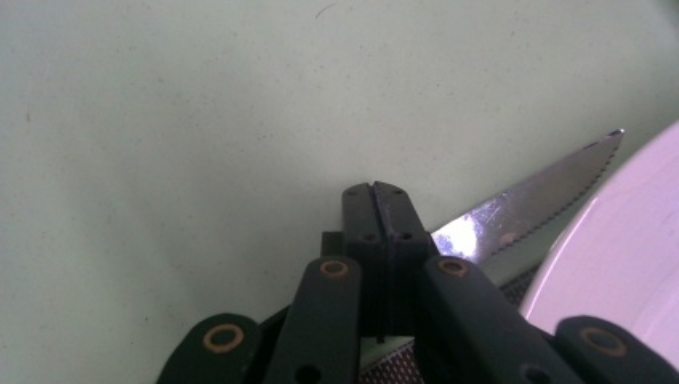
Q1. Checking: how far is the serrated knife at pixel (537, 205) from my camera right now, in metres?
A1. 0.110 metres

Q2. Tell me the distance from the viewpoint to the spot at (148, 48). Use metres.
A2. 0.115 metres

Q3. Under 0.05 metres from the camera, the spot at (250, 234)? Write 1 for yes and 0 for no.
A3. 0

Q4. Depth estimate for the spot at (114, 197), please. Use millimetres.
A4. 115 millimetres

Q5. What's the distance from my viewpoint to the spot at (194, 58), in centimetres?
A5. 11.5 centimetres

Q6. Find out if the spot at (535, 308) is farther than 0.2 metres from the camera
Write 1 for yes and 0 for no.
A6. 0

